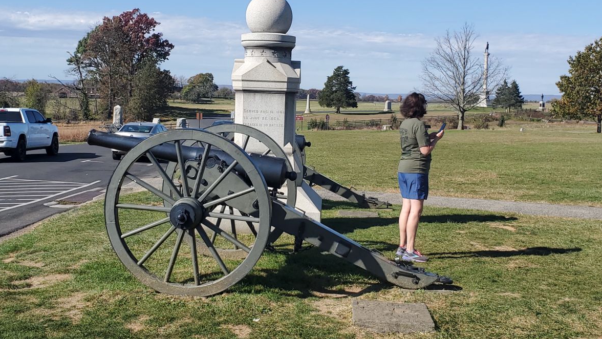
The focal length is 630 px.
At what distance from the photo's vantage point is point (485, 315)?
17.4 feet

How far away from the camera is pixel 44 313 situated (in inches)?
204

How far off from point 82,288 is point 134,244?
1.85m

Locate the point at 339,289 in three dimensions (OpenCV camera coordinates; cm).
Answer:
(37, 115, 610)

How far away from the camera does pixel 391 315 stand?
5.14 m

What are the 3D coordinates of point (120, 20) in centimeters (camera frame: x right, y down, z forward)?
(-1831, -1515, 6352)

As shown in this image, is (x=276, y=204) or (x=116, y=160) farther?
(x=116, y=160)

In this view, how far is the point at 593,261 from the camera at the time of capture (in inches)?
291

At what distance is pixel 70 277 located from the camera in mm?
6291

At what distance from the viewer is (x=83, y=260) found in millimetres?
6995

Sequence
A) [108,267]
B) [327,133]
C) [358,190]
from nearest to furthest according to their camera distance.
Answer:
1. [108,267]
2. [358,190]
3. [327,133]

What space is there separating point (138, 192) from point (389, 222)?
5.54 metres

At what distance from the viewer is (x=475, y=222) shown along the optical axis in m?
10.0

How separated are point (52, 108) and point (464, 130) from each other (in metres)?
37.4

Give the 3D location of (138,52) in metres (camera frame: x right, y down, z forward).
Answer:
(-16.53, -11.90, 63.75)

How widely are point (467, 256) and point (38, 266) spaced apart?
485 cm

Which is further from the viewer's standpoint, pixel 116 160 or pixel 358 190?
pixel 116 160

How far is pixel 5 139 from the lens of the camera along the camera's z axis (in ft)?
63.2

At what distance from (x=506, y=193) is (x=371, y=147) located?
1665 cm

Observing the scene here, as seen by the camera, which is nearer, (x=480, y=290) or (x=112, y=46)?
(x=480, y=290)

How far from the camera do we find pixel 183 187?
5.68 m

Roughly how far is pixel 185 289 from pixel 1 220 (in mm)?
5655

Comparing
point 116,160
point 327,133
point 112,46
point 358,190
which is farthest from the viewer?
point 112,46
